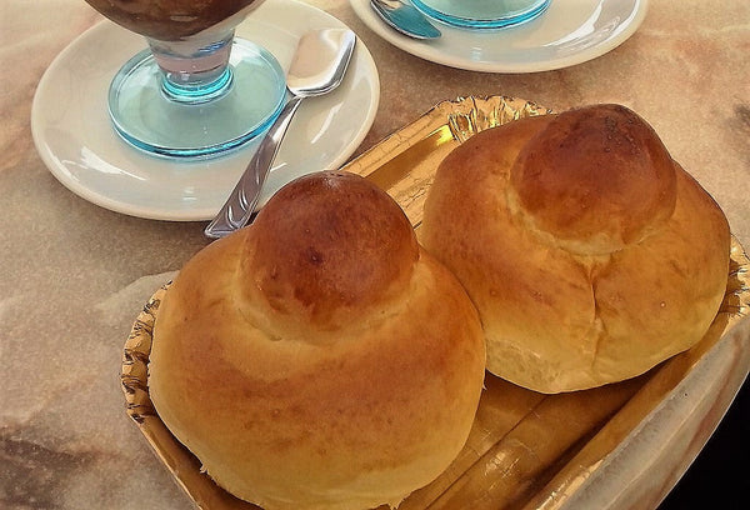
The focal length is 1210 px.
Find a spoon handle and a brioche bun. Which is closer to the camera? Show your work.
Spoon handle: pixel (253, 178), depth ≈ 46.1 cm
Brioche bun: pixel (319, 353), depth ≈ 35.9 cm
Depths: 35.9 < 46.1
Closer to the camera: brioche bun
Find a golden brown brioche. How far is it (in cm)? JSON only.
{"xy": [578, 248], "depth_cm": 38.4}
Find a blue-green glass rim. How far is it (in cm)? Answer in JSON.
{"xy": [191, 150], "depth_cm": 47.7}
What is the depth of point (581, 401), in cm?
39.8
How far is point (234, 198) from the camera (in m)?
0.45
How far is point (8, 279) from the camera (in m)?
0.45
